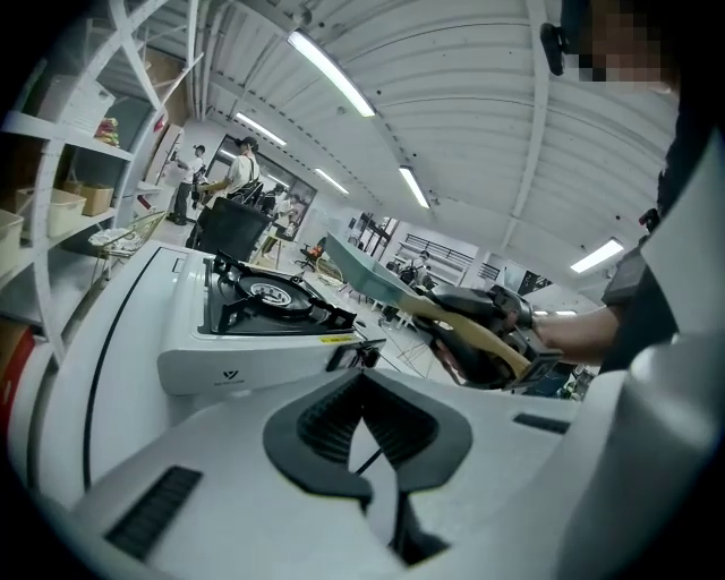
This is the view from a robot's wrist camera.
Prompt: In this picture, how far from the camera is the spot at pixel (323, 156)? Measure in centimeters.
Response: The depth is 333.2 centimeters.

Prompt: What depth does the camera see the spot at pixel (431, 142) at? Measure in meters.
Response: Approximately 1.795 meters.

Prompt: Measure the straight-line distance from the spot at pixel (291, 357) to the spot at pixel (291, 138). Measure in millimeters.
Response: It's about 4584 millimeters.

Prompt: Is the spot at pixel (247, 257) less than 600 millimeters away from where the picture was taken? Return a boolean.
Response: False

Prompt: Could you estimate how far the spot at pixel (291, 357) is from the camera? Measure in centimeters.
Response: Estimated at 17.2 centimeters.

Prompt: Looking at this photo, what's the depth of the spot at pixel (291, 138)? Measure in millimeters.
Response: The spot at pixel (291, 138) sits about 2880 millimeters away.

